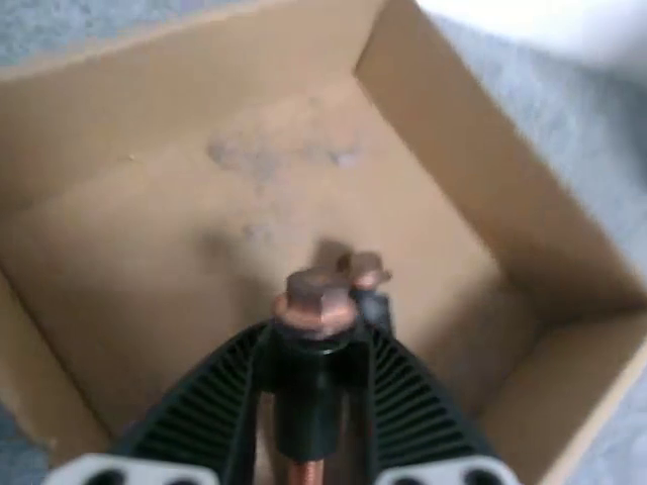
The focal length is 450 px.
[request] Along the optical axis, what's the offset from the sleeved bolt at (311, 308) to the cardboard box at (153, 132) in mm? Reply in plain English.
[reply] Something like 45 millimetres.
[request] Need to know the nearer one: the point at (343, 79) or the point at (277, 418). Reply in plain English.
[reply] The point at (277, 418) is in front.
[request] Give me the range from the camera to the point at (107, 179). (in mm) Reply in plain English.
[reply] Looks like 154 millimetres.
